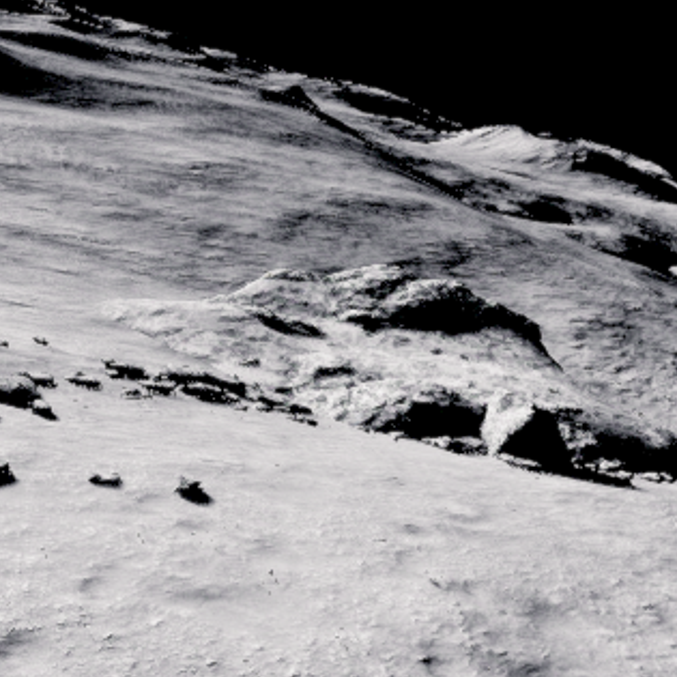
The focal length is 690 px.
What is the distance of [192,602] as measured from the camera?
8.11 m

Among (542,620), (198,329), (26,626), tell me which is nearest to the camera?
(26,626)

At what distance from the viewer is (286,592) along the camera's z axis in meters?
8.84

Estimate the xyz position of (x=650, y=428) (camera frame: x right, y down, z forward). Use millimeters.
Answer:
(14307, 4199, 30976)

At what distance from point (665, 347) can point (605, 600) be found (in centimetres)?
5877

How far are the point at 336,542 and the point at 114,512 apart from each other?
11.1 ft

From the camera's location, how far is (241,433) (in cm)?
1676

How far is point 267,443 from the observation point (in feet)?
53.0

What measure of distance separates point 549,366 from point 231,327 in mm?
19294

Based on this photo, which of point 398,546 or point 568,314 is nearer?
point 398,546

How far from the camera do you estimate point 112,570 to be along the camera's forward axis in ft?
27.7

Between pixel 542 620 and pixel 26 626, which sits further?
pixel 542 620

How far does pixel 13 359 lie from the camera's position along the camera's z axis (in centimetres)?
1953

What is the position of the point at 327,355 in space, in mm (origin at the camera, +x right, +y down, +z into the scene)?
(-431, 823, 30092)

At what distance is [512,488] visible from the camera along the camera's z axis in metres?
16.3

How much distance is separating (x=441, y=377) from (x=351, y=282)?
16.5 meters

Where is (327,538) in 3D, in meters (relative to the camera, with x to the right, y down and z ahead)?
(-0.16, 3.20, 10.84)

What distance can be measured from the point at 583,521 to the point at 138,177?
236 feet

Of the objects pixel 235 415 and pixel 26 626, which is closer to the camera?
pixel 26 626

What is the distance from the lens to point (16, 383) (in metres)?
15.4

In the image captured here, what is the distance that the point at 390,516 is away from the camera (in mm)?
12409

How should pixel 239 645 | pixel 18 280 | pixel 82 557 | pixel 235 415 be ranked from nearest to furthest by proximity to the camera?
1. pixel 239 645
2. pixel 82 557
3. pixel 235 415
4. pixel 18 280

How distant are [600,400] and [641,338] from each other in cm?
3327
